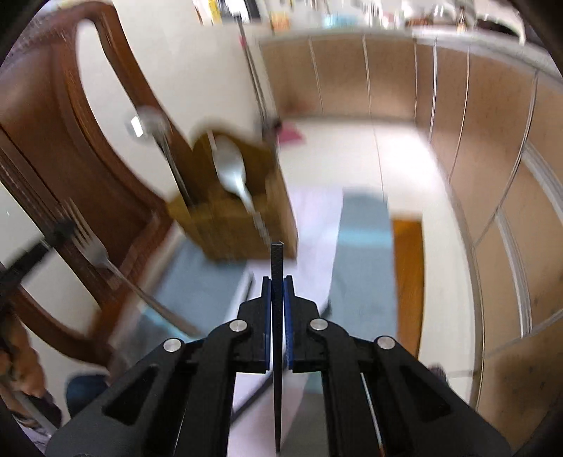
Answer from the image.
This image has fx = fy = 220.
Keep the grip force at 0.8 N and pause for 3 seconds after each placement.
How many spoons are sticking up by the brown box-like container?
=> There are two spoons.
depth from camera for the black chopstick located at (277, 267)
Use a full sentence.
=> In this image, the depth of the black chopstick located at (277, 267) is roughly 111 millimetres.
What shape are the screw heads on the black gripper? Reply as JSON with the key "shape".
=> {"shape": "round"}
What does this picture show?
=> A black gripper holds a thin dark stick over a table with a blue-grey and white cloth, near a brown container with utensils, while a fork is held out from the left.
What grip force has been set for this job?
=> The grip force is set to 0.8 N.
